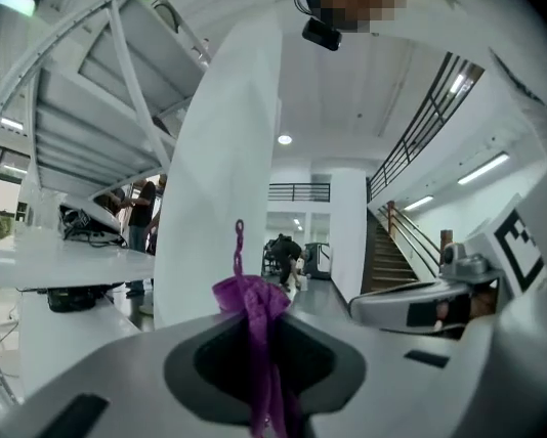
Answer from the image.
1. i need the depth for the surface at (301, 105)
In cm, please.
444.9 centimetres from the camera.
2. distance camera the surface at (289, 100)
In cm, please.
Close to 431.4 centimetres.
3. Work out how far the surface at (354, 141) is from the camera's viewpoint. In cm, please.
It's 532.3 centimetres away.
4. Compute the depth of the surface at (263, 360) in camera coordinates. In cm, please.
About 8.5 centimetres from the camera.
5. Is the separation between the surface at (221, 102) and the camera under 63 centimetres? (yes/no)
yes
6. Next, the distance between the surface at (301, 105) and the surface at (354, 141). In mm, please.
About 2433 millimetres apart.
